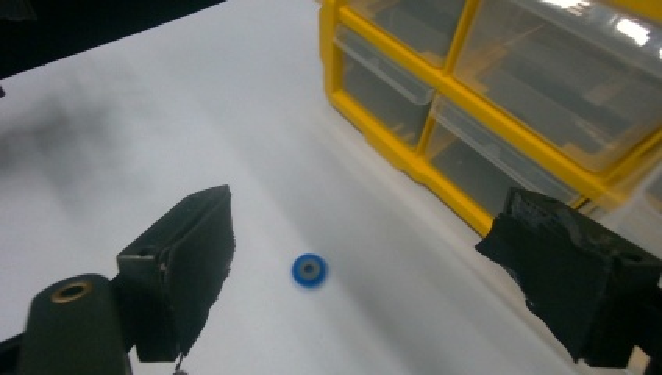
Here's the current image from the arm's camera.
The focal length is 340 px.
Measure the width of the blue disc at <309, 267> from the image.
28 millimetres

Which one is farther, camera-wise: the organiser at <559, 60> or the blue disc at <309, 267>?
The blue disc

